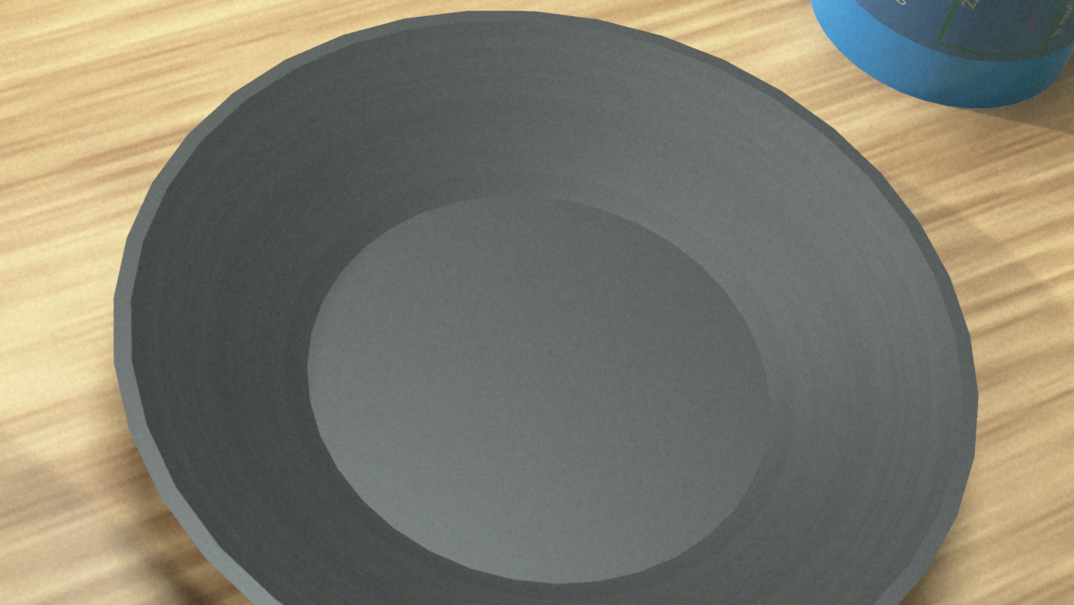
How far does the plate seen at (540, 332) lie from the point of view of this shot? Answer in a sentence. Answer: The plate seen at (540, 332) appears at a camera distance of 34.8 centimetres.
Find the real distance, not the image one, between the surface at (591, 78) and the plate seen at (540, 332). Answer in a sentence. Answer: The estimated distance from the plate seen at (540, 332) to the surface at (591, 78) is 5.8 centimetres.
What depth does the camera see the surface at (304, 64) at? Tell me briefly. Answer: The scene depth at the surface at (304, 64) is 35.6 centimetres.
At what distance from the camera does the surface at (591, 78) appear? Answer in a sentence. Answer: Relative to the camera, the surface at (591, 78) sits at a depth of 37.3 centimetres.
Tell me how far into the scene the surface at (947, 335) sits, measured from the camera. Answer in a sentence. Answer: The camera sees the surface at (947, 335) at a depth of 34.0 centimetres.
